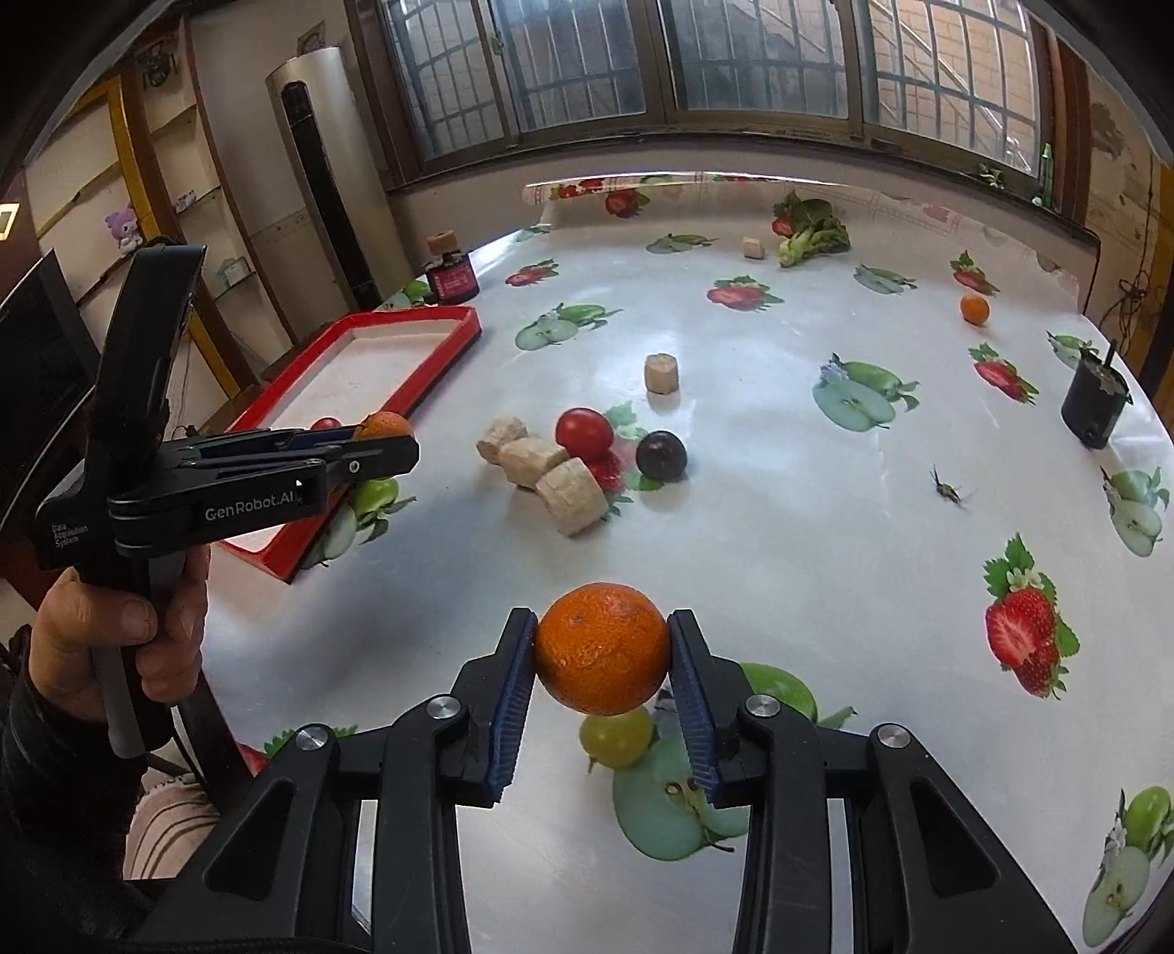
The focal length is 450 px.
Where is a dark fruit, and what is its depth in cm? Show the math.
Position in the image: (662, 459)
Opposite edges: (635, 456), (687, 456)
Span in pixels = 687 - 635 = 52 px
Real span ≈ 2.8 cm
Distance = focal length * real span / span in pixels = 450 * 2.8 / 52 = 24.2 cm
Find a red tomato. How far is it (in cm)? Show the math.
Position in the image: (585, 432)
Opposite edges: (558, 420), (609, 446)
Span in pixels = sqrt((609 - 558)^2 + (446 - 420)^2) = 57 px
Real span ≈ 3.3 cm
Distance = focal length * real span / span in pixels = 450 * 3.3 / 57 = 26.1 cm
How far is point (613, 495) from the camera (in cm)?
25.0
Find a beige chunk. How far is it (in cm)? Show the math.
Position in the image: (569, 492)
Opposite edges: (554, 468), (589, 524)
Span in pixels = sqrt((589 - 554)^2 + (524 - 468)^2) = 66 px
Real span ≈ 3.3 cm
Distance = focal length * real span / span in pixels = 450 * 3.3 / 66 = 22.5 cm
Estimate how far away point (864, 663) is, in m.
0.163
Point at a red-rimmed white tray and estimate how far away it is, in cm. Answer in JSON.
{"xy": [368, 356], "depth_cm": 42.7}
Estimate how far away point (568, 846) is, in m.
0.137
